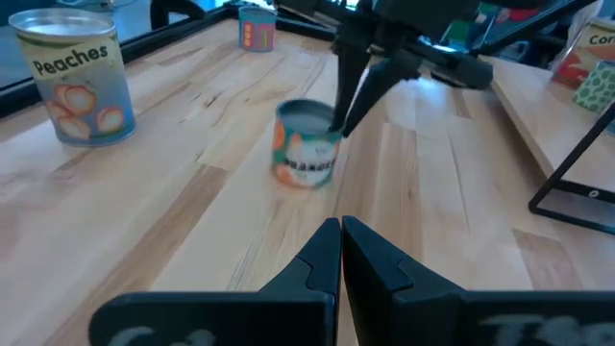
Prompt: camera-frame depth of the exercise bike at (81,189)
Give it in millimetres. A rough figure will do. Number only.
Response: Exercise bike not visible.

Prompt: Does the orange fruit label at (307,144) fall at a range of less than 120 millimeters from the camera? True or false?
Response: False.

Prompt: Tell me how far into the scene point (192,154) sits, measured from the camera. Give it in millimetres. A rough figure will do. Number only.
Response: 301

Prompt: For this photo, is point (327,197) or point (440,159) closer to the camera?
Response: point (327,197)

